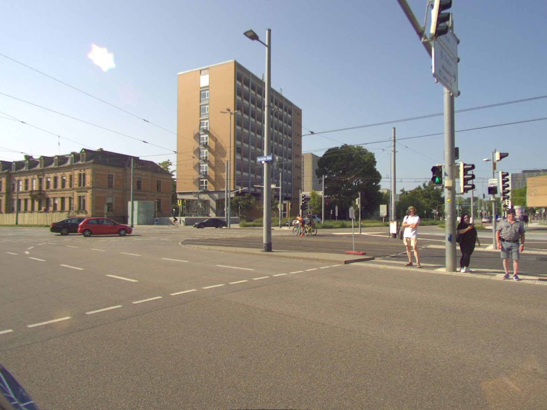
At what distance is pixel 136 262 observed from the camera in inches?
426

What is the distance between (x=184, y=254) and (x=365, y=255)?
758cm

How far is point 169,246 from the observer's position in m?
18.7

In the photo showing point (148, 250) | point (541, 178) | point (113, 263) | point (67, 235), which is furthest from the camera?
point (541, 178)

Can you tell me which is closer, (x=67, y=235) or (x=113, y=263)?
(x=113, y=263)

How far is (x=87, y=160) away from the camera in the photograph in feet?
208

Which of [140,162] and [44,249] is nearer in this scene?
[44,249]

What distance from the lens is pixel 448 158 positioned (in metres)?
9.66

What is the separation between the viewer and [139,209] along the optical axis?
60.0 m

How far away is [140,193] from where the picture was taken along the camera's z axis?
7015 cm

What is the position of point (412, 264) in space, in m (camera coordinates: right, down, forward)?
(4.36, 1.81, 10.72)

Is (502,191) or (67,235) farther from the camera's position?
(67,235)

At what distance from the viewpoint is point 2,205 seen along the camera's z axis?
247ft

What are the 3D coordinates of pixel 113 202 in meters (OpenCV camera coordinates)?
(-30.79, -0.50, 65.33)

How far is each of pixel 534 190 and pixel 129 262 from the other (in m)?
63.4

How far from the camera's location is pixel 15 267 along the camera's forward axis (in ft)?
31.7

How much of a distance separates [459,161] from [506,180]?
29.7 ft

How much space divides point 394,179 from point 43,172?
71.6 meters

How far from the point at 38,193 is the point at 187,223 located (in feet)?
113

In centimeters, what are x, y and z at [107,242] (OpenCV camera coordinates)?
(-1062, 231, 2176)

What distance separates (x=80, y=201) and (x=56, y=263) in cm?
6021

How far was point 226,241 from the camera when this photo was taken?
908 inches

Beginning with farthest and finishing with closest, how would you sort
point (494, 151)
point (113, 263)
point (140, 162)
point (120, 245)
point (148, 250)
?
point (140, 162), point (120, 245), point (494, 151), point (148, 250), point (113, 263)
